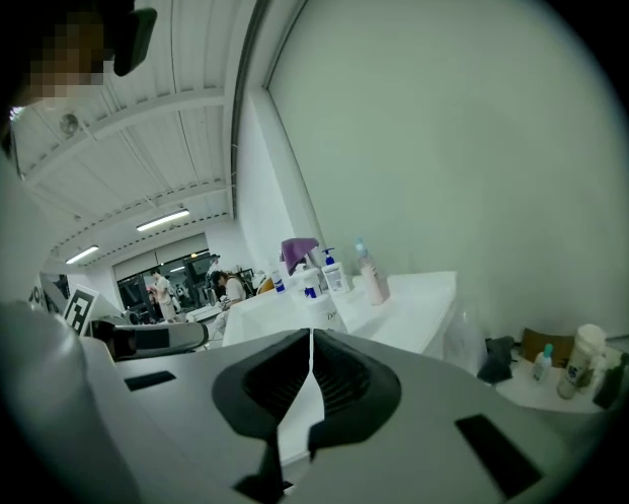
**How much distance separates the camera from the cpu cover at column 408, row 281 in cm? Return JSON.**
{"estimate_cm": null}

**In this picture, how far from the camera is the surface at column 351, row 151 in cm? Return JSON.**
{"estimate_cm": 61.6}

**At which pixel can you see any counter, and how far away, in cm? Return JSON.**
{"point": [398, 306], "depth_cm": 35.0}

